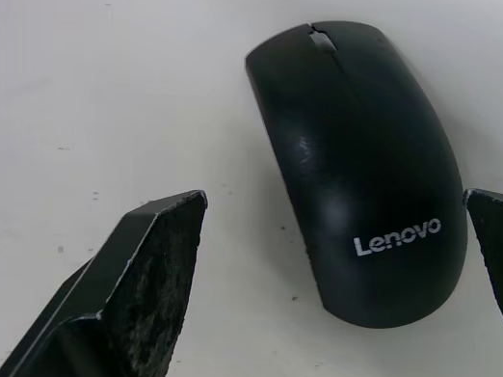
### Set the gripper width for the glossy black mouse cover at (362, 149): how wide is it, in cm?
Around 5.3 cm, I'd say.

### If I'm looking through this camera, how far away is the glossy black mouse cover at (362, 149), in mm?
The camera is 112 mm from the glossy black mouse cover at (362, 149).

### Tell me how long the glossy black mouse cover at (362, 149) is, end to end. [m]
0.108 m.

